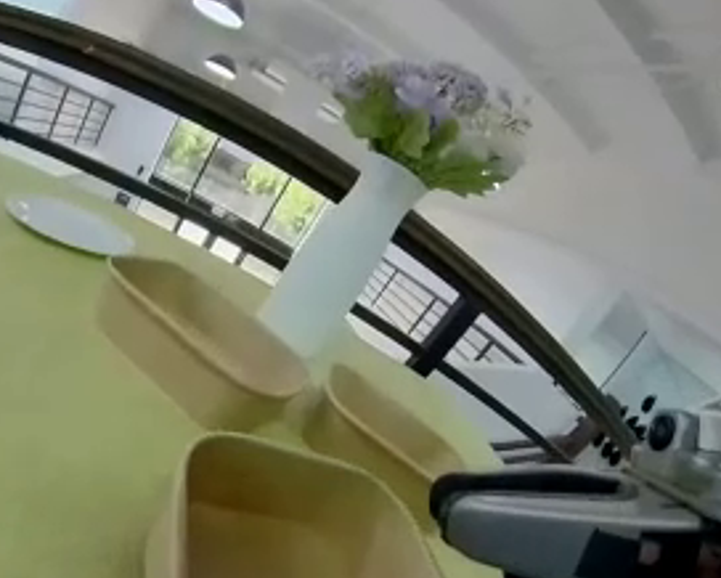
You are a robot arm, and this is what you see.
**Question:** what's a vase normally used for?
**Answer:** It holds cut flowers, usually with water, for display.

**Question:** What's the depth of the container at <314, 526> in this frame? A rough figure will do. Answer in a sentence.
**Answer:** Its depth is about 159 millimetres.

**Question:** Straight-line distance, the dark railing at <46, 49> to the plate at <72, 224>? A rough figure will do. Tell me briefly.
**Answer:** Approximately 492 millimetres.

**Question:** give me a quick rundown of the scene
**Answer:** Tilted view over a green surface with tan open containers, a white plate and a white vase of purple flowers. Part of the gripper shows at the lower right. Behind it are dark railings, windows with greenery outside and a white ceiling.

**Question:** For the log: distance between the point at <30, 147> and the container at <314, 526>? A rough figure will do. Tell me briefly.
**Answer:** About 857 millimetres.

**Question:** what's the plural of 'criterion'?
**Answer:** The plural of 'criterion' is 'criteria'.

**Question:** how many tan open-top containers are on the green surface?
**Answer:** Three

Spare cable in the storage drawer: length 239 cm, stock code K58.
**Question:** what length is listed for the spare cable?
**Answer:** 239 cm

**Question:** Tell me the distance from the viewpoint to the plate at <72, 224>. A rough figure will do. Answer in a sentence.
**Answer:** The plate at <72, 224> sits about 370 millimetres away.

